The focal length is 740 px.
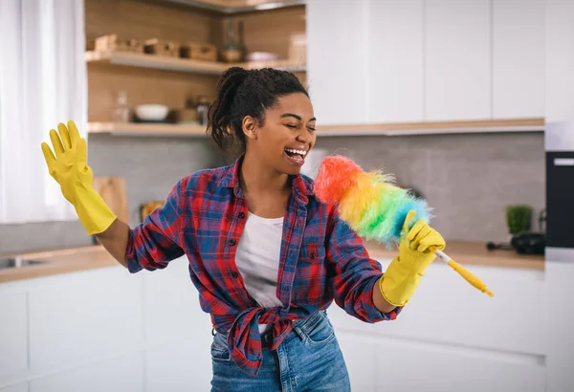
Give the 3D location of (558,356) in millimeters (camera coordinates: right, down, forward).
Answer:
(1112, 657, 3023)

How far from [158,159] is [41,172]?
853 millimetres

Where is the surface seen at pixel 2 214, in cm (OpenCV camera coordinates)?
(-130, 9, 338)

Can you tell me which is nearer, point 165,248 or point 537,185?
point 165,248

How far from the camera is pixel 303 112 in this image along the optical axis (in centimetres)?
164

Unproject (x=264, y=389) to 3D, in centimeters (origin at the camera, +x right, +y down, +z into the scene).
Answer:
(-5, 43, 163)

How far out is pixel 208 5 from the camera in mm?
4289

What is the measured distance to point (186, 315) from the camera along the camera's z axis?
11.6ft

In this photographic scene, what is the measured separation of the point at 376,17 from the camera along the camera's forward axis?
3.65 m

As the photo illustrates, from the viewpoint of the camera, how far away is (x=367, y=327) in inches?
137

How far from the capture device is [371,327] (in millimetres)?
3465

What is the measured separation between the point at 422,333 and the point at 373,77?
1.27m

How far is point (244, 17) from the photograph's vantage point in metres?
4.53

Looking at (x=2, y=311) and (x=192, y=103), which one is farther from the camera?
(x=192, y=103)

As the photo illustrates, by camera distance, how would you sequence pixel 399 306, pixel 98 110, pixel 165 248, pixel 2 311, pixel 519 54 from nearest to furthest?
pixel 399 306, pixel 165 248, pixel 2 311, pixel 519 54, pixel 98 110

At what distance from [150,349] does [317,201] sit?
1.92 m

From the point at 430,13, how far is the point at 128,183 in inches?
71.7

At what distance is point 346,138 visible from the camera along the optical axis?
4.26m

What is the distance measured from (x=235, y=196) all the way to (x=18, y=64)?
2107 mm

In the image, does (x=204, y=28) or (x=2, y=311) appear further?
(x=204, y=28)

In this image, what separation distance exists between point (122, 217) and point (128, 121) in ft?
1.70

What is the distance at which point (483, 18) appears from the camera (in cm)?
337

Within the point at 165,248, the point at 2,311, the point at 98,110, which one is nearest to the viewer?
the point at 165,248
